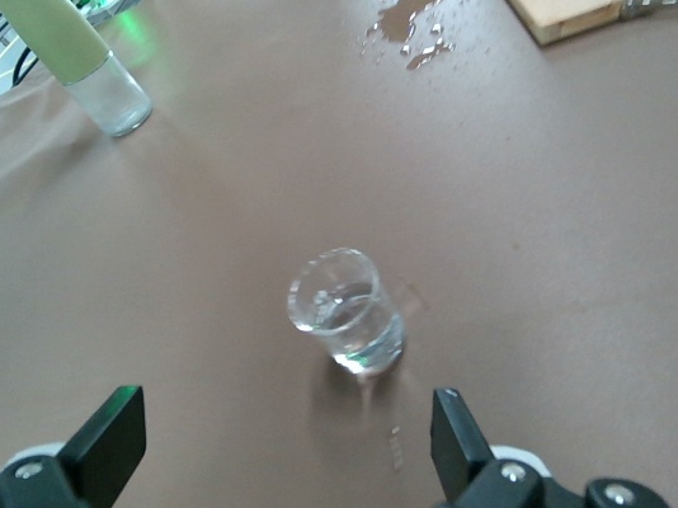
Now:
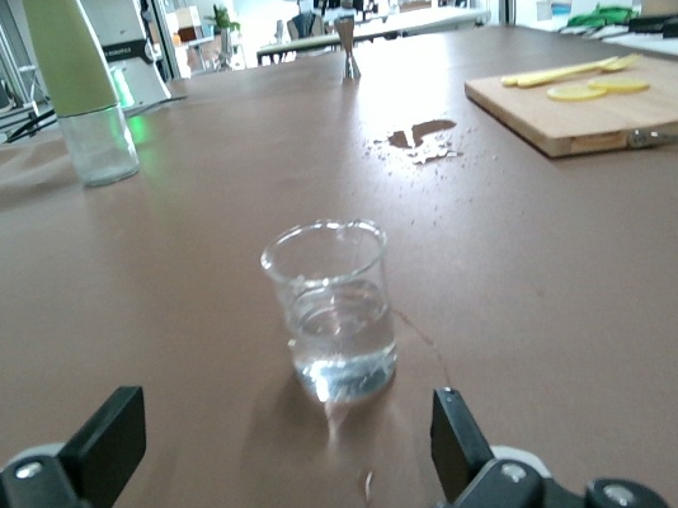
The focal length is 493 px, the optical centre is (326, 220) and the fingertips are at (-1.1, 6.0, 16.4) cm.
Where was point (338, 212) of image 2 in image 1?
[344, 152]
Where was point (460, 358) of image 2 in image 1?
[458, 325]
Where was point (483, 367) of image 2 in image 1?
[478, 333]
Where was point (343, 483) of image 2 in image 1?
[377, 438]
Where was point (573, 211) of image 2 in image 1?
[556, 131]
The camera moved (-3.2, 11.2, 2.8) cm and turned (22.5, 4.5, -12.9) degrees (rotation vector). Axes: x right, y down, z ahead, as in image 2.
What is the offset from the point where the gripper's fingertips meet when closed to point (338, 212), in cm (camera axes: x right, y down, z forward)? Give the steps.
Match in image 1: (344, 152)
Lens distortion: small
Corrected for the turn = (344, 152) rotated by (-22.5, -4.5, 12.9) degrees = (298, 349)
Disparity in y = 349 - 212 = 137 px
Pixels from centre = 349 - 220 = 129 px
Depth = (focal length * move down - pixels from centre * move ahead) / disparity = (493 * 11.2 - 129 * 2.8) / 137 = (5521.6 - 361.2) / 137 = 5160.4 / 137 = 37.7 cm
Right of the camera = (x - centre x) * depth / focal length = (338 - 326) * 37.7 / 493 = 0.9 cm
Down from the camera = (y - centre y) * depth / focal length = (212 - 220) * 37.7 / 493 = -0.6 cm
Offset = (right, down, depth) - fingertips = (0.9, -0.6, 37.7) - (-1.1, 6.0, 16.4) = (2.0, -6.6, 21.3) cm
Between the fingers? no
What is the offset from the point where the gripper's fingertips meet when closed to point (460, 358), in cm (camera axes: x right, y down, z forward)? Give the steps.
Match in image 1: (458, 325)
Lens distortion: small
Corrected for the turn = (458, 325) rotated by (-22.5, -4.5, 12.9) degrees = (383, 583)
Disparity in y = 583 - 358 = 225 px
Pixels from centre = 583 - 220 = 363 px
Depth = (focal length * move down - pixels from centre * move ahead) / disparity = (493 * 11.2 - 363 * 2.8) / 225 = (5521.6 - 1016.4) / 225 = 4505.2 / 225 = 20.0 cm
Right of the camera = (x - centre x) * depth / focal length = (460 - 326) * 20.0 / 493 = 5.4 cm
Down from the camera = (y - centre y) * depth / focal length = (358 - 220) * 20.0 / 493 = 5.6 cm
Offset = (right, down, depth) - fingertips = (5.4, 5.6, 20.0) - (-1.1, 6.0, 16.4) = (6.5, -0.4, 3.6) cm
Between the fingers? no
